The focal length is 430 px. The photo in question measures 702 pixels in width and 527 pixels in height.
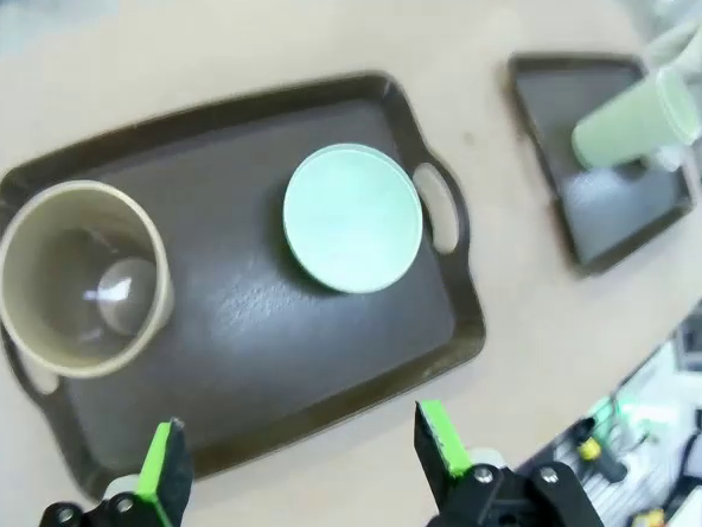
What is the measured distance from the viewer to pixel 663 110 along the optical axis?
0.35 meters

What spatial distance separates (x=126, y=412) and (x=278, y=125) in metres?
0.28

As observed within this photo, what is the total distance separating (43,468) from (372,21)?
53.6 cm

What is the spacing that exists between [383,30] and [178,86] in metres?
0.22

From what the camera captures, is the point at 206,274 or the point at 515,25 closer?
the point at 206,274

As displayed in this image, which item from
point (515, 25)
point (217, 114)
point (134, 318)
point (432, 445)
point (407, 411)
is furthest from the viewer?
point (515, 25)

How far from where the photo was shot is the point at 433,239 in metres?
0.41

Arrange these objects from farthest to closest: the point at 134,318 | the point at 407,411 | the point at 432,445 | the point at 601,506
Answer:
the point at 601,506
the point at 407,411
the point at 134,318
the point at 432,445

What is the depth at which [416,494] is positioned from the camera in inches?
14.96

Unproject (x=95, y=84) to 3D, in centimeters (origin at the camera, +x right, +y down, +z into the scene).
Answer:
(-22.8, -16.2, 31.7)

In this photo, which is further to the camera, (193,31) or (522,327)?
(522,327)

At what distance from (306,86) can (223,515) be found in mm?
385

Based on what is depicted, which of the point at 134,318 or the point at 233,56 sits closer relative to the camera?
the point at 134,318

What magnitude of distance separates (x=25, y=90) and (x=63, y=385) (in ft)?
0.88

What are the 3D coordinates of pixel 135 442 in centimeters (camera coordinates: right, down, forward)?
(-17.4, 14.5, 29.9)

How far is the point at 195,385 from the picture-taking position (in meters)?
0.32

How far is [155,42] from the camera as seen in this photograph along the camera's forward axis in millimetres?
337

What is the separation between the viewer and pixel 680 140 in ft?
1.18

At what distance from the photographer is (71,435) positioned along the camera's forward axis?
27.0 cm

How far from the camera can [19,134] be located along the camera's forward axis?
29.0cm

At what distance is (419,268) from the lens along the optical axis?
39.8cm

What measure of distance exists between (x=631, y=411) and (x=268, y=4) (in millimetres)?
888

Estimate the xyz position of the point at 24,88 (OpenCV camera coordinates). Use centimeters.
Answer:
(-30.1, -16.5, 29.3)
